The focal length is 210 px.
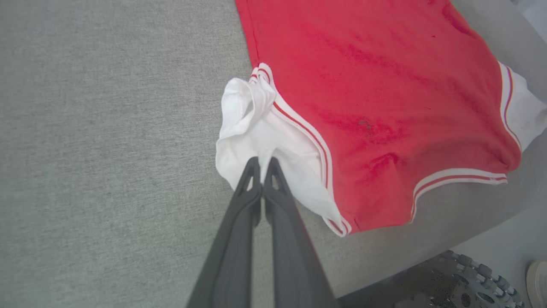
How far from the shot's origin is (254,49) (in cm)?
20.7

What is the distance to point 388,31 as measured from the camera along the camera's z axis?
0.838 ft

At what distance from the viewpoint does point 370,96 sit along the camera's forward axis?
216 millimetres

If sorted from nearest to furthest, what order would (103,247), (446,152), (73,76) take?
1. (103,247)
2. (73,76)
3. (446,152)

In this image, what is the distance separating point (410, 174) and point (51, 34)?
36.2 cm

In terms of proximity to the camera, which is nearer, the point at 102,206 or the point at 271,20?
the point at 102,206

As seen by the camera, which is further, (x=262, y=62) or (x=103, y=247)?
(x=262, y=62)

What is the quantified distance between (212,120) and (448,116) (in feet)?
0.821

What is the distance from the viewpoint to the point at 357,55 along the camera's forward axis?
0.231 m

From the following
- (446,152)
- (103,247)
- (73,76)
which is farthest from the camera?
(446,152)

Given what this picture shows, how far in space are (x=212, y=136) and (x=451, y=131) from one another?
0.246 metres

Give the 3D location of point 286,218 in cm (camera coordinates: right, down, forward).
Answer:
(0.5, 2.4, 7.0)

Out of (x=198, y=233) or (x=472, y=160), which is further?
(x=472, y=160)

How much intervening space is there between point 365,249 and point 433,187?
10.2 centimetres

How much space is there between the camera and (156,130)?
0.557 ft

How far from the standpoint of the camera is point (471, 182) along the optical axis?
0.756 ft

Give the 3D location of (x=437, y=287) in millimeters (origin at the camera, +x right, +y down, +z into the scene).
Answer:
(329, 278, 394)

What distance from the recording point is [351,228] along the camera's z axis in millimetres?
170

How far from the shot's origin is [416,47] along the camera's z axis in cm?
25.6

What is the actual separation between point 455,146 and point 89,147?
0.347m

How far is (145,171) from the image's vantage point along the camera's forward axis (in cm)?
16.1

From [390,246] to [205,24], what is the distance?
284 mm

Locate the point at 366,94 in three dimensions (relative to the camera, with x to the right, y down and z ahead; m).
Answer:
(0.097, -0.055, 0.216)
